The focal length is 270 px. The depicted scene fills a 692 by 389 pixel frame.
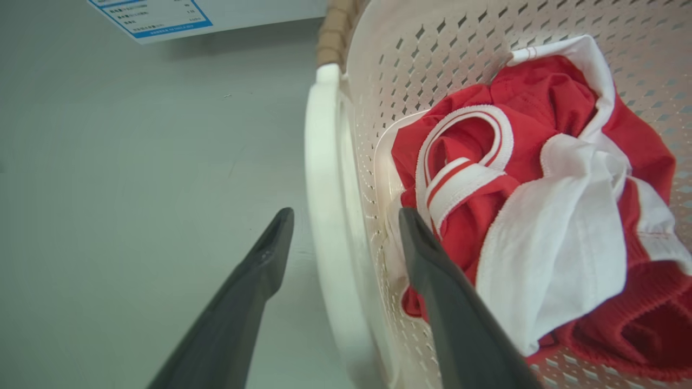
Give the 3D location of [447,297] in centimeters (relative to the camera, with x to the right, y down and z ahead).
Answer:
(2.7, 2.7, 6.8)

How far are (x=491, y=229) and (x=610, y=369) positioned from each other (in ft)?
0.35

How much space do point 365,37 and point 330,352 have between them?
239 mm

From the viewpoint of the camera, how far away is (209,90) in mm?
265

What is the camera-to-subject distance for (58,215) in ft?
0.81

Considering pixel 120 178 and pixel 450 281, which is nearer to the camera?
pixel 450 281

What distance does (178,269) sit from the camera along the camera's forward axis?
24.0 centimetres

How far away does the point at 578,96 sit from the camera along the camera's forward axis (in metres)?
0.16

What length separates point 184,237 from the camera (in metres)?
0.24

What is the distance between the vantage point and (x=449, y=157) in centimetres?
14.7

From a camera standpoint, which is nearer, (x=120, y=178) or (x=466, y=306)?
(x=466, y=306)

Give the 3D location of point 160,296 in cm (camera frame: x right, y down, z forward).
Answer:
(-17.2, 9.5, 23.7)

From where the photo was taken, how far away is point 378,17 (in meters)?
0.12

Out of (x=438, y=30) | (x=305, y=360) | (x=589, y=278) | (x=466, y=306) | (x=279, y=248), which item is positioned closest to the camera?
(x=466, y=306)

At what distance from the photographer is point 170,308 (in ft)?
0.77

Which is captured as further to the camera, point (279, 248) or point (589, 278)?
point (589, 278)

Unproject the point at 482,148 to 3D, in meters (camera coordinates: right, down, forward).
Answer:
(0.079, -0.026, 0.153)

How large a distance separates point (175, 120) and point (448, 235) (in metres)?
0.27

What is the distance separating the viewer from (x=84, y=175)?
253 millimetres

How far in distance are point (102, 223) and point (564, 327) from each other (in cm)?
36.9

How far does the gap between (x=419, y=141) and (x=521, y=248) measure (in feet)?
0.29

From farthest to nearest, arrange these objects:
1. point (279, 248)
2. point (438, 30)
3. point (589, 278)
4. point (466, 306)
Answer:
point (438, 30) → point (589, 278) → point (279, 248) → point (466, 306)

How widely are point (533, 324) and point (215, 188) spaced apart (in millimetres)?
258
